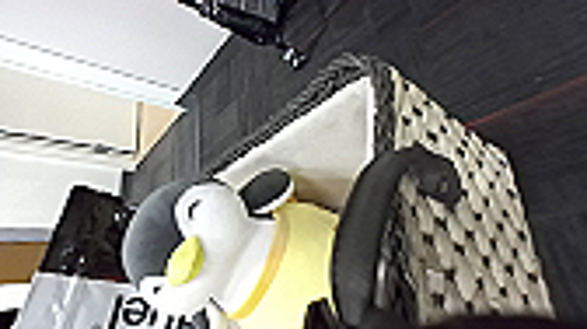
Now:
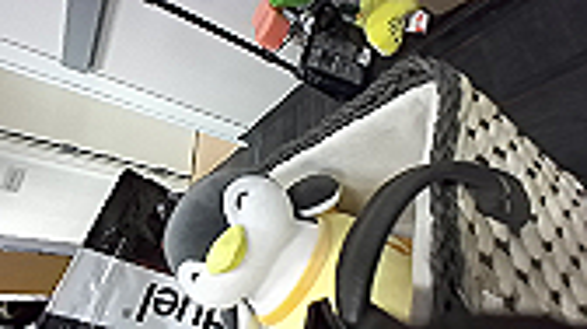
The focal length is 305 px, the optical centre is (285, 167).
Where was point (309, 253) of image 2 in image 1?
[267, 251]
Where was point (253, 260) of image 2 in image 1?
[212, 267]
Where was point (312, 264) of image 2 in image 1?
[270, 260]
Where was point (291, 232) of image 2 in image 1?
[248, 234]
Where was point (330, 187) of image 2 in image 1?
[281, 183]
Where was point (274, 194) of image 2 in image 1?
[226, 199]
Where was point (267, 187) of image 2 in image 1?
[218, 193]
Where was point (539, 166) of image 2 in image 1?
[466, 143]
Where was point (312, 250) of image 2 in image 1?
[269, 247]
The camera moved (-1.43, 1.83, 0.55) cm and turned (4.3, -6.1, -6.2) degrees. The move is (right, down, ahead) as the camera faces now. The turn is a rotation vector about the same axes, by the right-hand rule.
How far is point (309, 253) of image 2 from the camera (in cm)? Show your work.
Same point in image 1: (267, 251)
Lens distortion: small
Without the rotation = (267, 251) rotated by (-4.3, 6.1, 6.2) degrees = (289, 275)
Shift in y = 275 - 253 = 22 px
Pixels from centre = 275 - 167 = 108 px
Depth = (focal length * move down - pixels from centre * move ahead) / shift = (305 * 1.83 - 108 * 0.55) / 22 = (558.15 - 59.4) / 22 = 498.75 / 22 = 22.7 cm
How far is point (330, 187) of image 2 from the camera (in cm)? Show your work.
Same point in image 1: (281, 183)
Lens distortion: small
Without the rotation = (281, 183) rotated by (-4.3, 6.1, 6.2) degrees = (311, 207)
Shift in y = 207 - 187 = 20 px
Pixels from centre = 207 - 167 = 40 px
Depth = (focal length * move down - pixels from centre * move ahead) / shift = (305 * 1.83 - 40 * 0.55) / 20 = (558.15 - 22) / 20 = 536.15 / 20 = 26.8 cm
